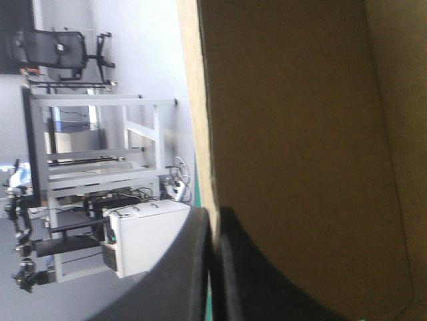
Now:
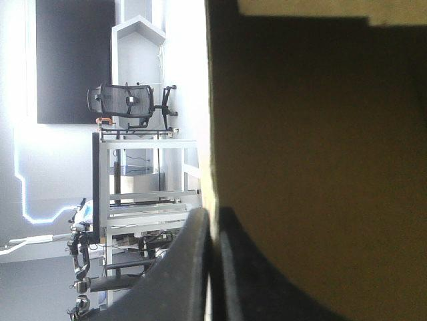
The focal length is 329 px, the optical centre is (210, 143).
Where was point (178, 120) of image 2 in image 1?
[116, 72]
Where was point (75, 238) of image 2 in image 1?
[13, 202]
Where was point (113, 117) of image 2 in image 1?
[41, 67]
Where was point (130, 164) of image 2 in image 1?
[65, 119]
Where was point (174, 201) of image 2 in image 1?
[117, 159]
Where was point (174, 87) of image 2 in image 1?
[109, 35]
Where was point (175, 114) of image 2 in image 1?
[112, 65]
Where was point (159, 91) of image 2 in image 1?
[91, 38]
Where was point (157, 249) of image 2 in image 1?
[104, 209]
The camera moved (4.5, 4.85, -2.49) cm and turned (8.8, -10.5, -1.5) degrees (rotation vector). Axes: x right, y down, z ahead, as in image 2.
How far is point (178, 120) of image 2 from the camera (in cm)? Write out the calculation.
Match in image 1: (116, 72)
Lens distortion: small
Corrected for the turn = (116, 72) rotated by (-8.8, 10.5, 1.5) degrees = (181, 124)
Disparity in y = 124 - 120 = 4 px, too small to triangulate
Estimated depth: about 391.3 cm
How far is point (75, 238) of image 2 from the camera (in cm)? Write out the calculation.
Match in image 1: (13, 202)
Lens distortion: small
Corrected for the turn = (13, 202) rotated by (-8.8, 10.5, 1.5) degrees = (80, 244)
Disparity in y = 244 - 238 = 6 px, too small to triangulate
Estimated depth: about 237.6 cm
